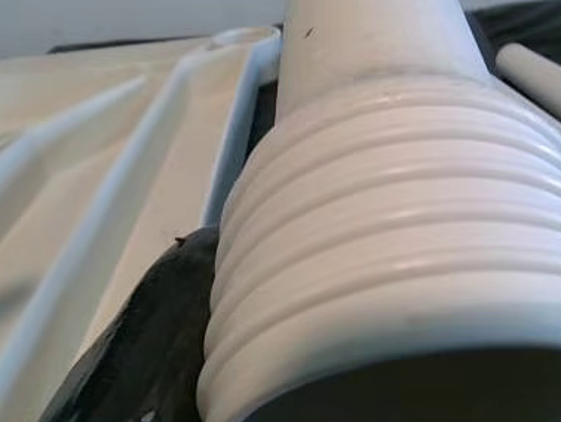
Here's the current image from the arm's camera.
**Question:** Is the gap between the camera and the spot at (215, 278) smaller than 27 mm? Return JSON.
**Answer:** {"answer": false}

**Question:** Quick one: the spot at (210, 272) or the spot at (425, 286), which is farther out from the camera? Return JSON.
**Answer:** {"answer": "spot at (210, 272)"}

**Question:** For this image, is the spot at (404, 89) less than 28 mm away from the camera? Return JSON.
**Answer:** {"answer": false}

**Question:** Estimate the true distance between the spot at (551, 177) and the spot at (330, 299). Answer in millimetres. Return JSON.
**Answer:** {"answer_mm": 27}

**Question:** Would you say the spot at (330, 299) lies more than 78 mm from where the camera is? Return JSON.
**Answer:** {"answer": false}

